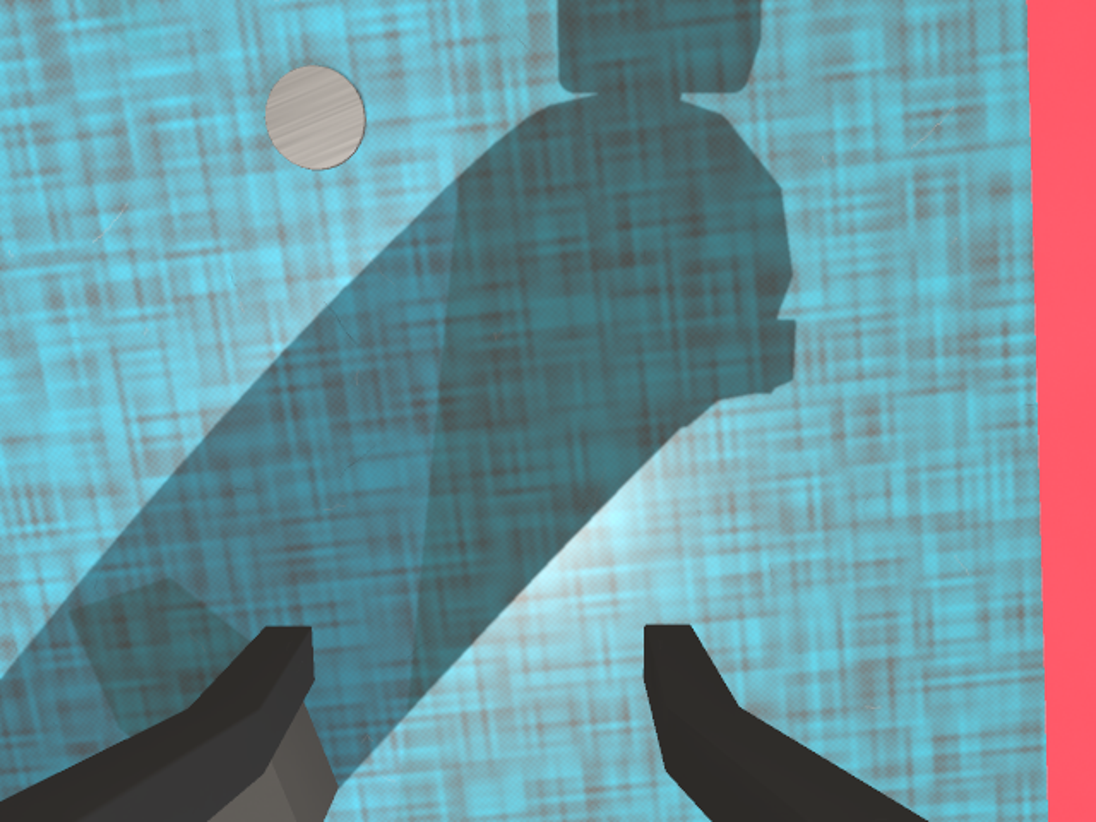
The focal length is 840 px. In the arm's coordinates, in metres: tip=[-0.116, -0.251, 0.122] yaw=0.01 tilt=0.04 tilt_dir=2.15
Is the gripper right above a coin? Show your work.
Coin: at (315, 117)
Where the gripper would land: (515, 486)
Error right in the picture ≈ -0.051 m
Error up in the picture ≈ 0.098 m
Picture right, in the arm's axes = (cos(yaw), sin(yaw)) = (cos(0.01), sin(0.01)) = (1.000, 0.010)
Picture up, in the arm's axes = (-sin(yaw), cos(yaw)) = (-0.010, 1.000)
Move = error right · picture right + error up · picture up = -0.051 · (1.000, 0.010) + 0.098 · (-0.010, 1.000) = (-0.052, 0.097) m
Target = tip + move = (-0.116, -0.251) + (-0.052, 0.097) = (-0.168, -0.154) m
Distance to move = √((-0.052)² + 0.097²) = 0.110 m
Lined up (within 0.02 m)? 0.110 ≥ 0.02, so no
